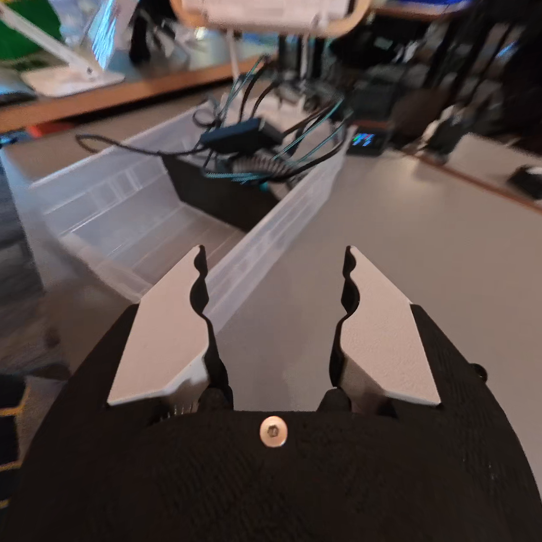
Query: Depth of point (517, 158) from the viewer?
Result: 42.7 cm or so.
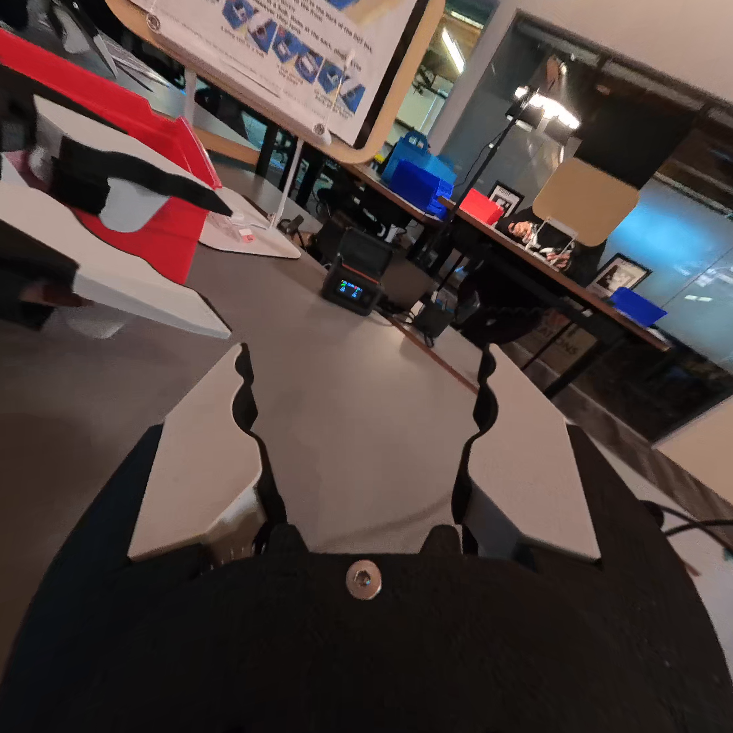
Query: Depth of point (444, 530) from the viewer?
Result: 6.0 cm or so.
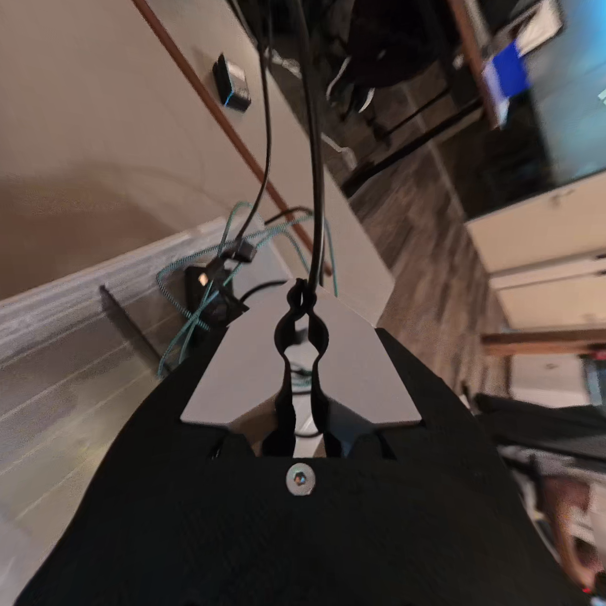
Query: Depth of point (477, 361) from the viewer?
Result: 287.3 cm or so.
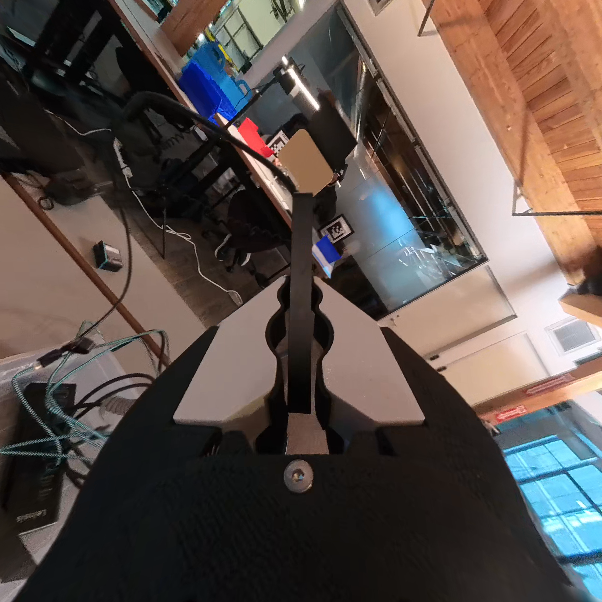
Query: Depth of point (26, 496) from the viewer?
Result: 28.0 cm or so.
